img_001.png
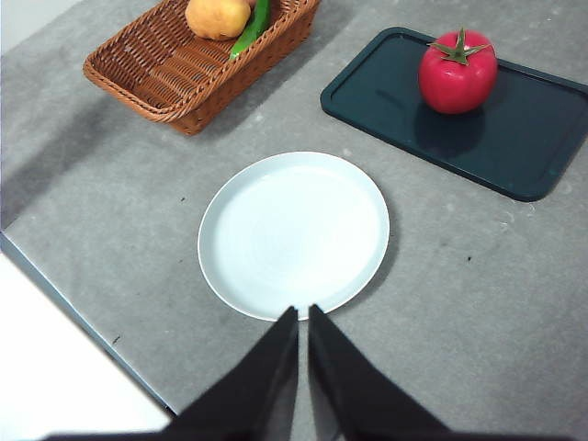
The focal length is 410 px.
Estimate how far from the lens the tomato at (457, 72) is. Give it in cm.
39.7

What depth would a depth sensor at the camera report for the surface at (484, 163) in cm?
40.9

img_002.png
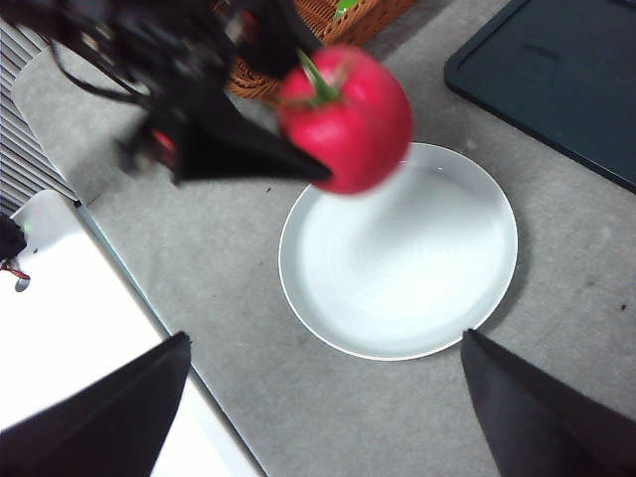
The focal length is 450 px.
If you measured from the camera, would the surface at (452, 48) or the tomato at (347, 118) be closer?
tomato at (347, 118)

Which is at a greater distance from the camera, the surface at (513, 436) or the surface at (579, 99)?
surface at (579, 99)

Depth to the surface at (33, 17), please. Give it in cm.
21.8

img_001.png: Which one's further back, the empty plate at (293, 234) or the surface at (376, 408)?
empty plate at (293, 234)

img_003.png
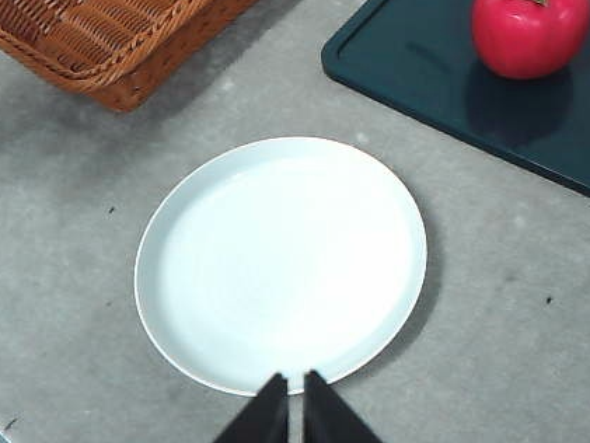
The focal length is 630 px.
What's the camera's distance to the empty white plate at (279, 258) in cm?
40.9

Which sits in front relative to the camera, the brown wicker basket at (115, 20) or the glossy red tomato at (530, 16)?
glossy red tomato

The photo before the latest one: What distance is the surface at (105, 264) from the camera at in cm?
46.0

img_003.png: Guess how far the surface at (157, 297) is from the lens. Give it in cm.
40.1

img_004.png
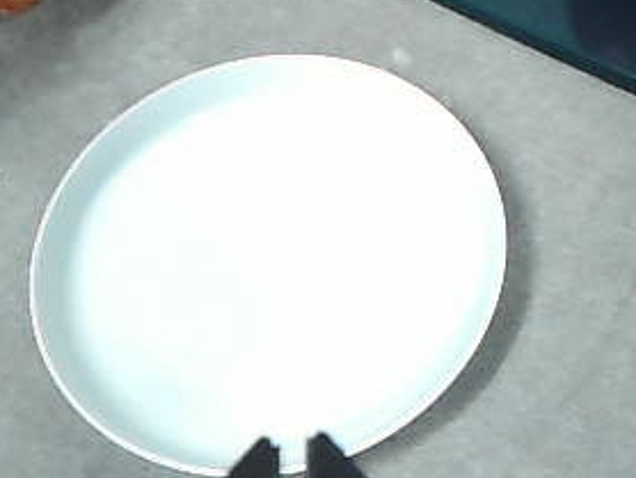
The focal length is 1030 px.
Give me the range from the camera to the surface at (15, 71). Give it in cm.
48.9

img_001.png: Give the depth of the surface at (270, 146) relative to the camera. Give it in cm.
48.0

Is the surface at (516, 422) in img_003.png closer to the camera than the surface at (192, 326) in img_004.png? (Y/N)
Y.

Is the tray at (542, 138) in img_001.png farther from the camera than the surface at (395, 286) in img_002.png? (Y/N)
Y.

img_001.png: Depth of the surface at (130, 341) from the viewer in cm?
38.6

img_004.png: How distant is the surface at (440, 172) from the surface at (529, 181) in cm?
3.6

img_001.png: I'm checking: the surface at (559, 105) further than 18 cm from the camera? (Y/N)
Y.

